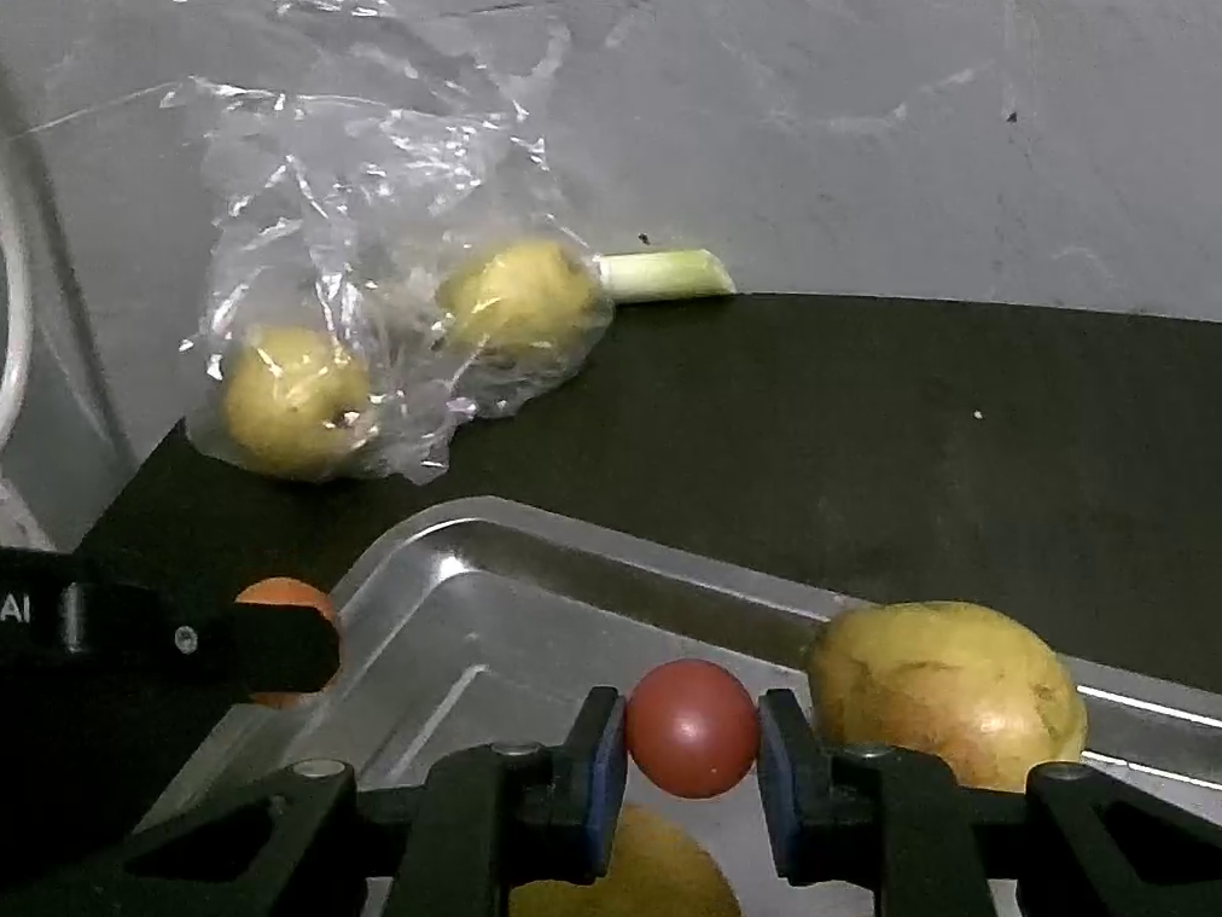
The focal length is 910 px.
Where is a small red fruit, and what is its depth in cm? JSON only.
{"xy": [691, 727], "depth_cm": 13.2}
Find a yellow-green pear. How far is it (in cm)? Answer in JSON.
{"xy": [948, 691], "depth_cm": 17.8}
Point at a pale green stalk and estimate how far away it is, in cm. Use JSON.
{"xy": [664, 274], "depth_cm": 38.8}
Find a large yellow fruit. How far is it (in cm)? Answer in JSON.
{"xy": [646, 891], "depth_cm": 15.6}
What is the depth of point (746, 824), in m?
0.21
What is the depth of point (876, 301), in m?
0.38
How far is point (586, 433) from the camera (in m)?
0.34
